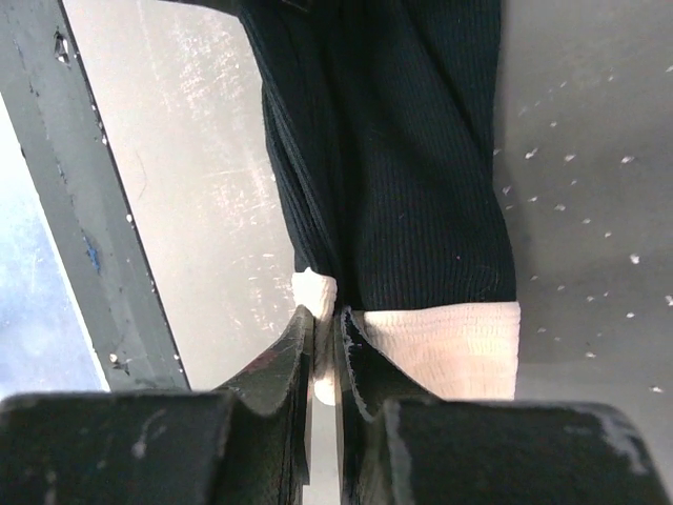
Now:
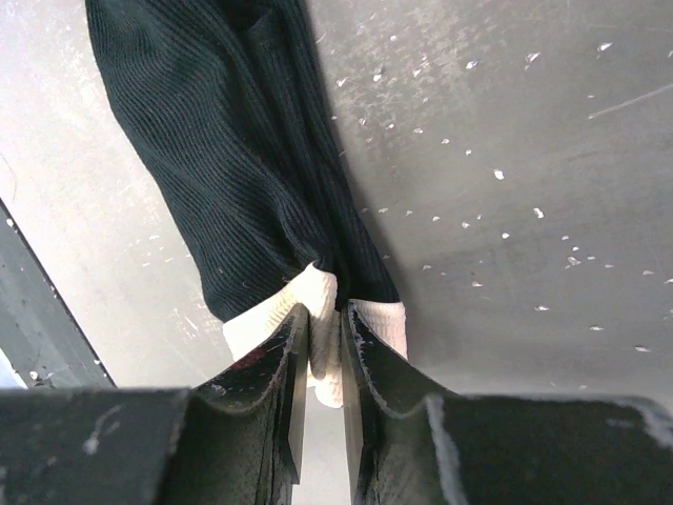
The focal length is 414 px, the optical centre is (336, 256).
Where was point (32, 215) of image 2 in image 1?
[152, 214]
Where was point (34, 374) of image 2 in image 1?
[113, 356]
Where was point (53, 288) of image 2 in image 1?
[152, 283]
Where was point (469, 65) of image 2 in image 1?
[622, 153]
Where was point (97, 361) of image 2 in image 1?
[176, 356]
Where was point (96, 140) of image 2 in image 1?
[234, 160]
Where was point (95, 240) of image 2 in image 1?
[207, 246]
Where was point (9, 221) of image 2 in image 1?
[129, 217]
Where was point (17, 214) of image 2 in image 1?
[138, 211]
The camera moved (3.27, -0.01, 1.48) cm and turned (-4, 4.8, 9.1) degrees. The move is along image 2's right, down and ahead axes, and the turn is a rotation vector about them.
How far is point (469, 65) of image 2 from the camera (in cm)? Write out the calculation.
Match in image 1: (622, 153)
Lens distortion: small
Without the rotation = (622, 153) rotated by (4, -4.8, -9.1) degrees = (558, 87)
Parallax in x = 558 - 469 = 89 px
Pixels from centre = 558 - 336 = 222 px
Depth = (focal length * move right - pixels from centre * move ahead) / parallax = (414 * 3.27 - 222 * 1.48) / 89 = (1353.78 - 328.56) / 89 = 1025.22 / 89 = 11.5 cm
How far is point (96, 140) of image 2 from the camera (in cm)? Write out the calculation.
Match in image 1: (234, 160)
Lens distortion: small
Without the rotation = (234, 160) rotated by (4, -4.8, -9.1) degrees = (177, 147)
Parallax in x = 177 - 96 = 81 px
Pixels from centre = 177 - 336 = -159 px
Depth = (focal length * move right - pixels from centre * move ahead) / parallax = (414 * 3.27 - (-159) * 1.48) / 81 = (1353.78 - (-235.32)) / 81 = 1589.1 / 81 = 19.6 cm
